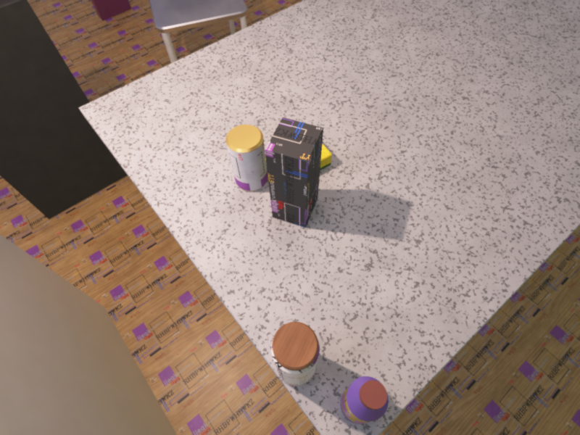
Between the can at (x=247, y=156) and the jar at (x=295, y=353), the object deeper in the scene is the can.
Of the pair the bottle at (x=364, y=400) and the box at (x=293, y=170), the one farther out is the box.
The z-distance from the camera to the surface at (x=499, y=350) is 138.8 centimeters.
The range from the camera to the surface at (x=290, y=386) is 55.3 centimeters.
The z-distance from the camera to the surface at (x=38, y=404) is 62.8 centimeters.
